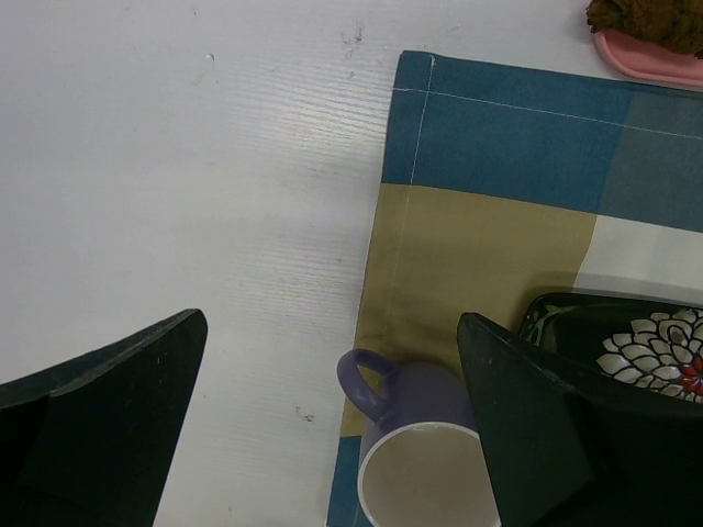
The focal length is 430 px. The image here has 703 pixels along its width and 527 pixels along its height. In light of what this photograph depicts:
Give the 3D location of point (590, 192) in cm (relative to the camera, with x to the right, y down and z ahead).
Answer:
(15.8, -5.1, 27.7)

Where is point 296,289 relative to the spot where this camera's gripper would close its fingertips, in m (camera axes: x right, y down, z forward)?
(-0.031, -0.003, 0.163)

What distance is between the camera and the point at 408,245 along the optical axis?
29.6 centimetres

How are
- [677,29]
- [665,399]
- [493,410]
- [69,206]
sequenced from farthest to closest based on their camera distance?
[69,206]
[677,29]
[493,410]
[665,399]

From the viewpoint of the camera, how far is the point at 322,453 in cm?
34.7

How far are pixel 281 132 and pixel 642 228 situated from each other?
246 mm

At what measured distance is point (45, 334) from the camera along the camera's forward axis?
34.0 centimetres

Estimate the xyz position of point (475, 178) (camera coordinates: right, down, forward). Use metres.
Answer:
(0.084, -0.060, 0.281)

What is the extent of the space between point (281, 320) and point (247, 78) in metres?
0.168

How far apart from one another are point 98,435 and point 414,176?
0.239m

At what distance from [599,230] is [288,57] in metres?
0.232

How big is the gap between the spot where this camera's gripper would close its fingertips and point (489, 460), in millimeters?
65

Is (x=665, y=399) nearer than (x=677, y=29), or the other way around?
(x=665, y=399)

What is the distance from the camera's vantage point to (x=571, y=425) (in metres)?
0.075

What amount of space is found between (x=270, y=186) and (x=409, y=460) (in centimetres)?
20.2

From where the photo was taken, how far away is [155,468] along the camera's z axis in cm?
11.3

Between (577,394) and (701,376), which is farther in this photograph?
(701,376)

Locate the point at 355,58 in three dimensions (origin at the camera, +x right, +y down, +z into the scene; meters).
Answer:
(0.005, -0.134, 0.270)

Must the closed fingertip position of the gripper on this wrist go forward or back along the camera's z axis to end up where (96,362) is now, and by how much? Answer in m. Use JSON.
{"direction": "back", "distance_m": 0.055}

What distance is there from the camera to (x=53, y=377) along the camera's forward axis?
0.280 ft

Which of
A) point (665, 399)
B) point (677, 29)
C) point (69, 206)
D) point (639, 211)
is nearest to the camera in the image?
point (665, 399)

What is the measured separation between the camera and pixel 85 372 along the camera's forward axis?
0.289ft

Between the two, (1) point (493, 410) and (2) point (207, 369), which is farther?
(2) point (207, 369)

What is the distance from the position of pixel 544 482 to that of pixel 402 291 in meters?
0.221

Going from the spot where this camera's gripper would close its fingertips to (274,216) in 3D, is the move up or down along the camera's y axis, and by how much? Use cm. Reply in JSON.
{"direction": "up", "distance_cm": 5.4}

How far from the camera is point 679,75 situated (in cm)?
25.2

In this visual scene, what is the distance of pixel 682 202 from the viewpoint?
0.273 meters
